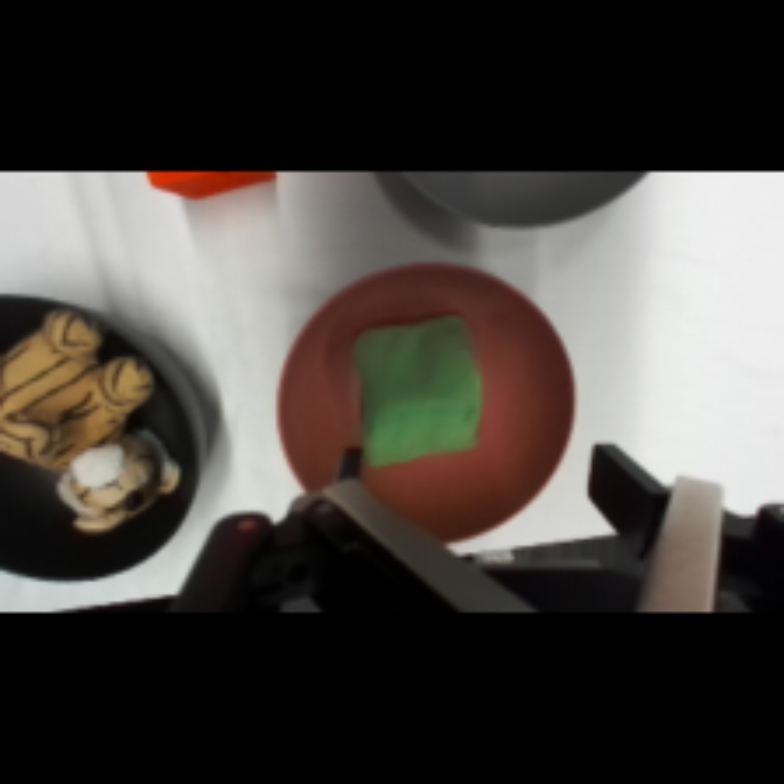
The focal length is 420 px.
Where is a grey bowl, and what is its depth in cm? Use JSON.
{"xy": [509, 194], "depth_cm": 25.4}
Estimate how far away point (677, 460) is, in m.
0.332
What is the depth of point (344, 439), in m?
0.302
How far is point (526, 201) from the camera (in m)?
0.246
